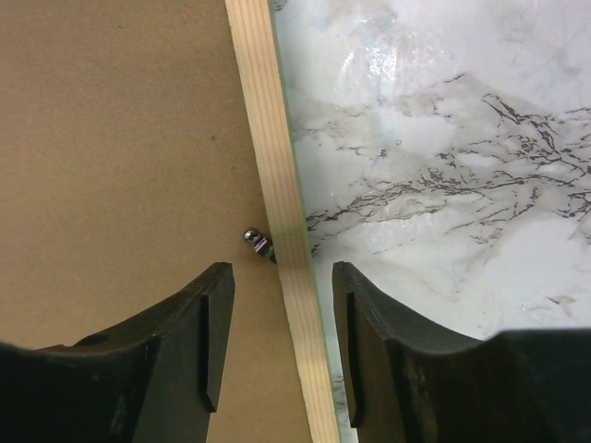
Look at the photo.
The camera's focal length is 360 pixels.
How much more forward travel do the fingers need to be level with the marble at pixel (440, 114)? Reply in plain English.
Along the gripper's pointing direction, the marble at pixel (440, 114) lies ahead of the fingertips by 5.7 cm.
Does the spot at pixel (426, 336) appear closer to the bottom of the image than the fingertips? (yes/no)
Yes.
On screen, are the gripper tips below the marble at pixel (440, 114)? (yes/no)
Yes.
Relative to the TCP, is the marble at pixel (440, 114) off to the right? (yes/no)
yes
